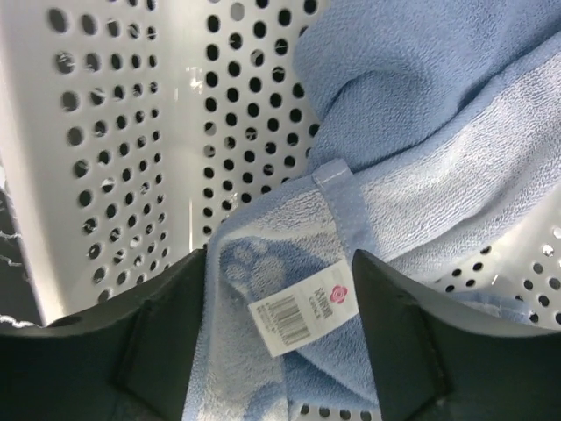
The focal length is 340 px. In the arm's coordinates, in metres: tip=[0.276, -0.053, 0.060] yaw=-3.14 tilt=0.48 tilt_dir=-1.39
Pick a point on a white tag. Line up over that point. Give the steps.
White tag: at (302, 307)
Going straight down, the gripper lands at: (283, 243)
Offset right in the picture ≈ 0.011 m
Offset up in the picture ≈ -0.028 m
Picture right, in the arm's axes = (cos(yaw), sin(yaw)) = (cos(-3.14), sin(-3.14)) = (-1.000, -0.002)
Picture up, in the arm's axes = (-sin(yaw), cos(yaw)) = (0.002, -1.000)
Move = offset right × picture right + offset up × picture up = 0.011 × (-1.000, -0.002) + (-0.028) × (0.002, -1.000) = (-0.011, 0.028) m
New position = tip + move = (0.276, -0.053) + (-0.011, 0.028) = (0.265, -0.025) m
Length of the move = √((-0.011)² + 0.028²) = 0.030 m
Lined up before the move (within 0.02 m)? 0.030 ≥ 0.02, so no
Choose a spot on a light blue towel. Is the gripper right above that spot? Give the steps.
Light blue towel: at (421, 114)
Going straight down, the gripper lands at: (283, 243)
Offset right in the picture ≈ 0.061 m
Offset up in the picture ≈ 0.057 m
Picture right, in the arm's axes = (cos(yaw), sin(yaw)) = (cos(-3.14), sin(-3.14)) = (-1.000, -0.002)
Picture up, in the arm's axes = (-sin(yaw), cos(yaw)) = (0.002, -1.000)
Move = offset right × picture right + offset up × picture up = 0.061 × (-1.000, -0.002) + 0.057 × (0.002, -1.000) = (-0.061, -0.057) m
New position = tip + move = (0.276, -0.053) + (-0.061, -0.057) = (0.215, -0.110) m
Length of the move = √((-0.061)² + (-0.057)²) = 0.083 m
Lined up (within 0.02 m)? 0.083 ≥ 0.02, so no
